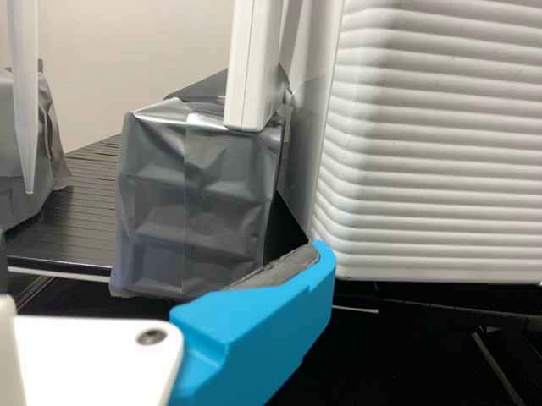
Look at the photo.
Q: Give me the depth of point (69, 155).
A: Roughly 521 mm.
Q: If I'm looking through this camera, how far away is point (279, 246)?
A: Roughly 282 mm.
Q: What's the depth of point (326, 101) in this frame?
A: Roughly 201 mm.
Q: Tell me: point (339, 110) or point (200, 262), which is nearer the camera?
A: Point (339, 110).
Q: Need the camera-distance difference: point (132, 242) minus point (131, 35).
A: Roughly -627 mm.
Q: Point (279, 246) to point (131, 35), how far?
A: Roughly 772 mm.
